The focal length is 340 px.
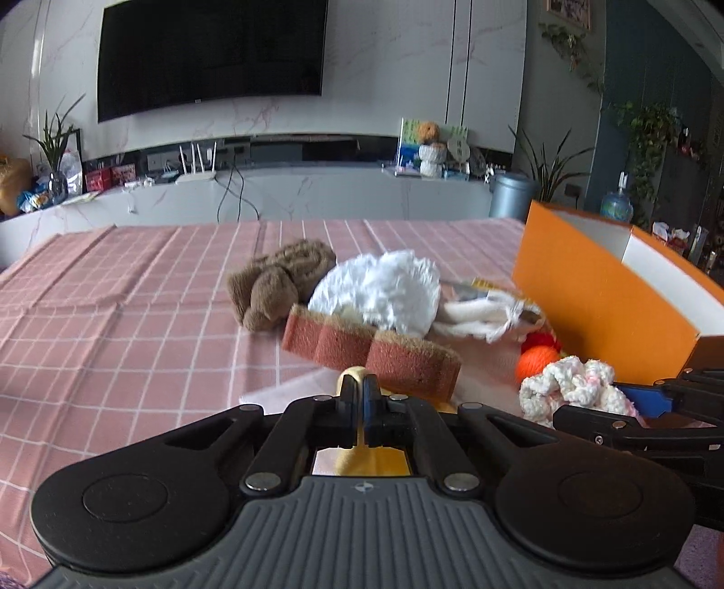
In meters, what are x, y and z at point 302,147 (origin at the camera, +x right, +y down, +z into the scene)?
(-0.324, -0.820, 1.633)

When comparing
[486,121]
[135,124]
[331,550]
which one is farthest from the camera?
[486,121]

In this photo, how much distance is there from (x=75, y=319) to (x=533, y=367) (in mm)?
485

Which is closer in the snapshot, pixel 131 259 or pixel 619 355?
pixel 619 355

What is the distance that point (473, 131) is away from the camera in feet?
5.67

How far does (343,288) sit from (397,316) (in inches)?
1.98

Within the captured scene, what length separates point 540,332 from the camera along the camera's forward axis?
0.26 m

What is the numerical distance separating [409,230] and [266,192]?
1.09 meters

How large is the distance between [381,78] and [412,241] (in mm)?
1433

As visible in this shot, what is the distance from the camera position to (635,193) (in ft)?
6.43

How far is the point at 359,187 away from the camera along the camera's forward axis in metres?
1.55

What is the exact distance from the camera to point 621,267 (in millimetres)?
228

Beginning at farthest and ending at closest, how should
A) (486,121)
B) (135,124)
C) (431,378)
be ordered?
1. (486,121)
2. (135,124)
3. (431,378)

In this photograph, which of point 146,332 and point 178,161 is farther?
point 178,161

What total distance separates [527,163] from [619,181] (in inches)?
39.69

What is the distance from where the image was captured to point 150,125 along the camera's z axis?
136.1 centimetres

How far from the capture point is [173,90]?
122.5 cm

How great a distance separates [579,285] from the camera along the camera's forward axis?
29.3 centimetres

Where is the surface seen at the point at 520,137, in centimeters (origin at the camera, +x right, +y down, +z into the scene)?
(98.8, -104.7, 178.4)

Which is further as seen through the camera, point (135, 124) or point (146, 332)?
point (135, 124)

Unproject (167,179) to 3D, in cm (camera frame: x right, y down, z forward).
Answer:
(-96.8, -60.9, 138.5)

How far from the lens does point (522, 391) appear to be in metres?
0.19

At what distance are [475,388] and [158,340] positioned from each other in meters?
0.30
